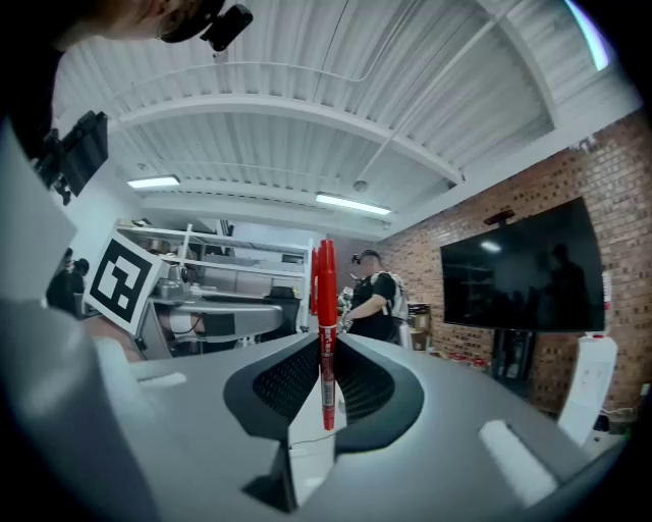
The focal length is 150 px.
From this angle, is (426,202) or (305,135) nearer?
(305,135)

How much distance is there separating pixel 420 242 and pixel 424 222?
0.427m

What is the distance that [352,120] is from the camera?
135.7 cm

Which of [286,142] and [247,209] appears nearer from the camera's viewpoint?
[286,142]

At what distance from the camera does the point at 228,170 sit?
6.206 ft

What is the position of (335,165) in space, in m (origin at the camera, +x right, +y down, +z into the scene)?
(0.095, -1.522, 2.228)

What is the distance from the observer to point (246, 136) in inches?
59.46

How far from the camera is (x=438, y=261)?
2623 millimetres

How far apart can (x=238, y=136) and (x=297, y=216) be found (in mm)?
1845

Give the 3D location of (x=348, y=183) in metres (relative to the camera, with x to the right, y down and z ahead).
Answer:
(0.355, -1.443, 2.657)

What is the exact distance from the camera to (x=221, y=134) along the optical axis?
123.4cm

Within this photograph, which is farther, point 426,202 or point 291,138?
point 426,202

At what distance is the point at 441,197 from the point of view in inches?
95.45

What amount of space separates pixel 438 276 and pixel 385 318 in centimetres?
186.5

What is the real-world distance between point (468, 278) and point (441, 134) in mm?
1916

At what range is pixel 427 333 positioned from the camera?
8.588 ft

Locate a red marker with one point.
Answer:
(326, 337)

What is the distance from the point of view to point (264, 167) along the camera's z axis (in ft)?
6.876
